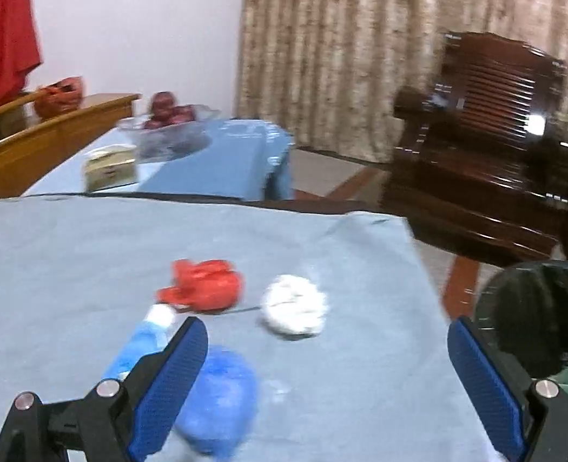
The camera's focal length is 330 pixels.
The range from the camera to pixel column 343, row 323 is 32.2 cm.
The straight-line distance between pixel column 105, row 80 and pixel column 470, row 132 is 204.0 cm.
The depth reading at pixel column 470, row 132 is 152.4 cm.
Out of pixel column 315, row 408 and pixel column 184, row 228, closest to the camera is pixel column 315, row 408.
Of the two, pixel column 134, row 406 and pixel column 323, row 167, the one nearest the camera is pixel column 134, row 406.
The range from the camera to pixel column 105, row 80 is 155.7 cm.
